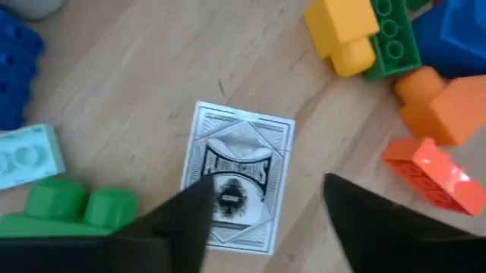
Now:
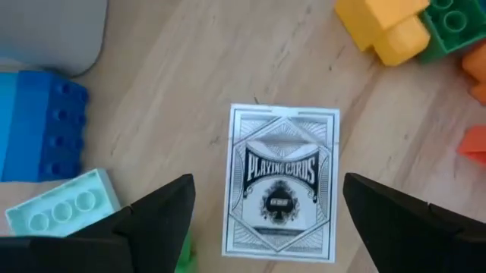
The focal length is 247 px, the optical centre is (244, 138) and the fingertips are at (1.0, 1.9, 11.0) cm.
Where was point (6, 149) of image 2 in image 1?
out of view
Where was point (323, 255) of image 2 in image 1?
[263, 249]
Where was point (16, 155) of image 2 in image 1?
out of view
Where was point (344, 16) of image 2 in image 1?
[310, 23]
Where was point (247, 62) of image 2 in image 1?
[217, 47]
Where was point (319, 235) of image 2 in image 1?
[262, 231]
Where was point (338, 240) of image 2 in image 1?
[278, 236]
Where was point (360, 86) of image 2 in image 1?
[314, 90]
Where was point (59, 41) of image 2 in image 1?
out of view
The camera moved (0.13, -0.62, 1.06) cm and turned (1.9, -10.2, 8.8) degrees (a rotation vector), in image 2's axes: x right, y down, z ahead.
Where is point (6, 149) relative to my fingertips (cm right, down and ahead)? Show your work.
Same point in image 1: out of view, so can't triangulate
Depth by eye ≈ 14.0 cm
Right of the camera ≈ -13.7 cm
Down from the camera ≈ 0.6 cm
From the fingertips = (right, down, depth) - fingertips = (-13.7, 0.6, 14.0) - (1.0, 1.9, 11.0) = (-14.7, -1.3, 3.0) cm
Would the fingertips close on that exact spot? no
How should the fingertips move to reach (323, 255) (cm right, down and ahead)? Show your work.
Same point in image 1: (263, 249)
Lens distortion: too large to triangulate
Depth by eye ≈ 14.8 cm
Right of the camera = (x - centre x) * depth / focal length = (323 - 244) * 14.8 / 247 = 4.7 cm
Down from the camera = (y - centre y) * depth / focal length = (255 - 138) * 14.8 / 247 = 7.0 cm
From the fingertips = (right, down, depth) - fingertips = (4.7, 7.0, 14.8) - (1.0, 1.9, 11.0) = (3.7, 5.1, 3.8) cm
Would the fingertips close on that exact spot? no
